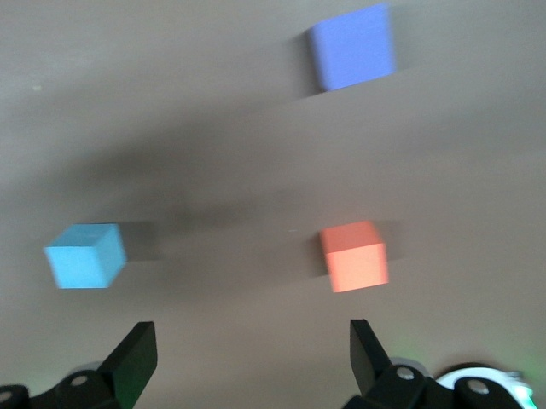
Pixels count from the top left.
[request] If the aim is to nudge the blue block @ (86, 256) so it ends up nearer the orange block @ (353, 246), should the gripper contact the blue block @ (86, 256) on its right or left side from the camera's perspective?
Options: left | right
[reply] left
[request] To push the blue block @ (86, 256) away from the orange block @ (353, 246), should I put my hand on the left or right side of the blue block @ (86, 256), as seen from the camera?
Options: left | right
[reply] right
